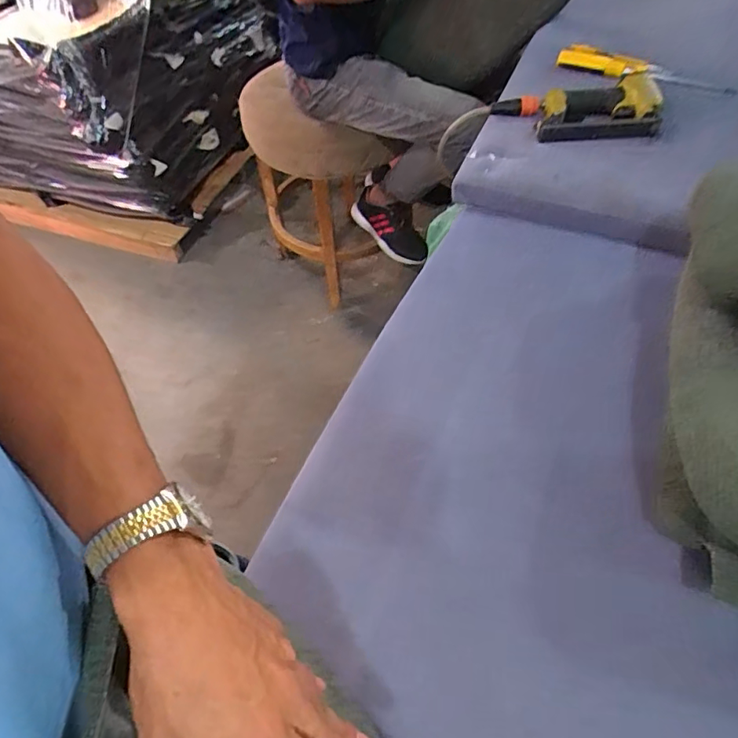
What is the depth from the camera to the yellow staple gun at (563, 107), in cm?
79.9
